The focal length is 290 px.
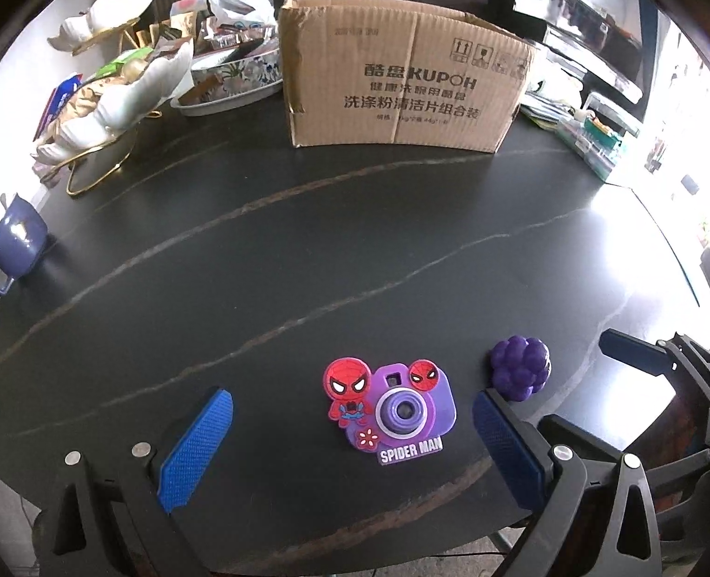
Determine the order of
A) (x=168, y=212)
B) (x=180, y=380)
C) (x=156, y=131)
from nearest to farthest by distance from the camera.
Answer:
(x=180, y=380), (x=168, y=212), (x=156, y=131)

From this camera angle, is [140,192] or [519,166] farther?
[519,166]

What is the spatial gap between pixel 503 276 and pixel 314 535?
209 millimetres

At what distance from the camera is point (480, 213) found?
228 mm

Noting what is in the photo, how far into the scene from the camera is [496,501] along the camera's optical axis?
0.115 meters

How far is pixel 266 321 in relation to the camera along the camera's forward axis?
0.167 meters

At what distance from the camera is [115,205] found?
22.6 cm

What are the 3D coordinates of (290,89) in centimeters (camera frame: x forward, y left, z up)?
(20.2, 5.5, 17.5)

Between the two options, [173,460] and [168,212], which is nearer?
[173,460]

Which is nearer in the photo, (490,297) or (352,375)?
(352,375)

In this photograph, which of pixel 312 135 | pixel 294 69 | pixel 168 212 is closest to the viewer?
pixel 294 69

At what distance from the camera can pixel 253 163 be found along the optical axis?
251 millimetres

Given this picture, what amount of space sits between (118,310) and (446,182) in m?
0.300

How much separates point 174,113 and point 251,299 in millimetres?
431

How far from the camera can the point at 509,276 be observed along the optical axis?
194 mm

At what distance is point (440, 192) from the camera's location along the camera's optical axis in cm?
23.8

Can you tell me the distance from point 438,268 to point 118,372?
237 millimetres

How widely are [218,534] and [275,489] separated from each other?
0.158ft

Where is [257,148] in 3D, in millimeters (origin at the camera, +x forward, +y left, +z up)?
(266, 102, 149)

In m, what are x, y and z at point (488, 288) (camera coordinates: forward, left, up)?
(0.187, -0.094, 0.001)

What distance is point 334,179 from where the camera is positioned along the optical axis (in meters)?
0.238

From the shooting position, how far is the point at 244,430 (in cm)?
13.3

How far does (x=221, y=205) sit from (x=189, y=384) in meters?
0.150
